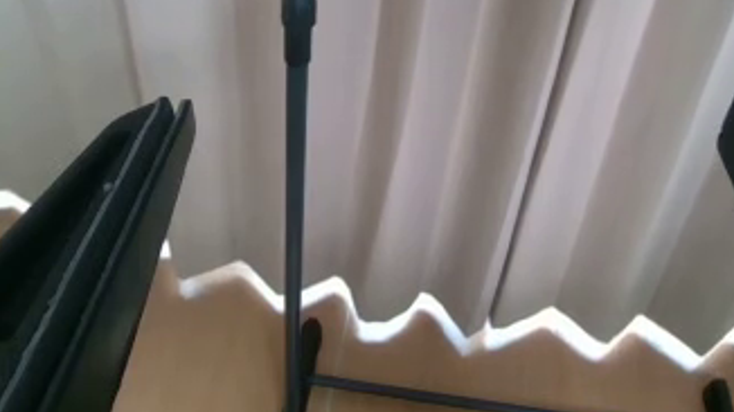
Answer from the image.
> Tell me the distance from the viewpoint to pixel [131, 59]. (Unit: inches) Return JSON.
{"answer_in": 45.2}
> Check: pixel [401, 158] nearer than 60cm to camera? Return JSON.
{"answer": false}
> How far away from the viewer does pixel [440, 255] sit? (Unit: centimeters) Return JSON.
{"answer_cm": 135.8}
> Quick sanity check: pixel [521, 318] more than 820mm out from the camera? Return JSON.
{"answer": true}
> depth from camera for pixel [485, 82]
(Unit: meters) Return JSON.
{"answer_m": 1.058}
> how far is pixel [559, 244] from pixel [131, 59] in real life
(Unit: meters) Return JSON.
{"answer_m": 0.772}
